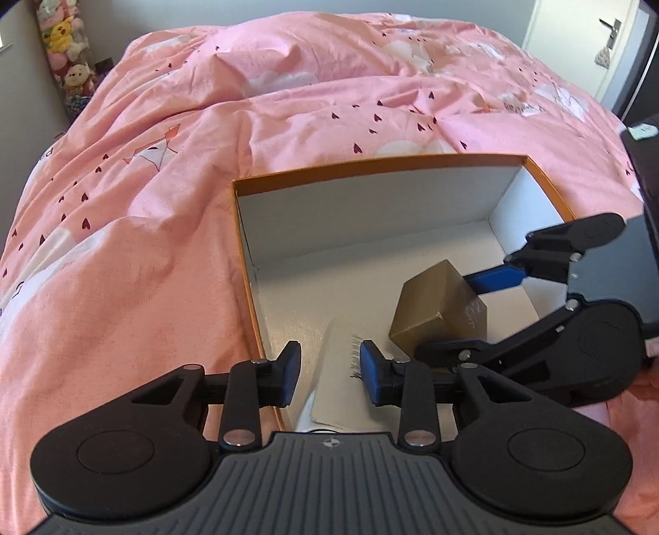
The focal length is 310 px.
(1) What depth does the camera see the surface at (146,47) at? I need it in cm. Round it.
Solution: about 57 centimeters
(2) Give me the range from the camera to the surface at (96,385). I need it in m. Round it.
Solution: about 0.14 meters
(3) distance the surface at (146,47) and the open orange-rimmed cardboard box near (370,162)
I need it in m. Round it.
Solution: about 0.87 meters
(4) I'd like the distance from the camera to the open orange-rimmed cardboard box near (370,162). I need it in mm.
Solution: about 226 millimeters
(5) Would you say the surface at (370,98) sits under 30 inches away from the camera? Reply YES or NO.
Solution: YES
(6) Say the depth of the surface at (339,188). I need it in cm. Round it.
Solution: about 24 centimeters
